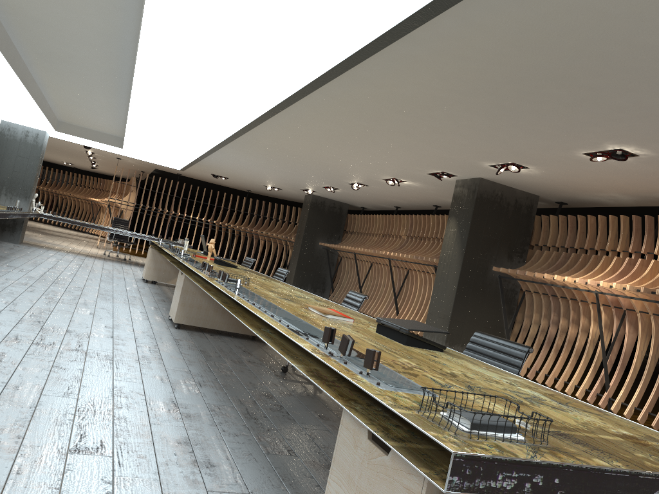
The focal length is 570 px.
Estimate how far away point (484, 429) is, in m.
1.467
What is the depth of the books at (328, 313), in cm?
367.7
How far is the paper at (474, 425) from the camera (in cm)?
146.9
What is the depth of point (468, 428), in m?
1.467
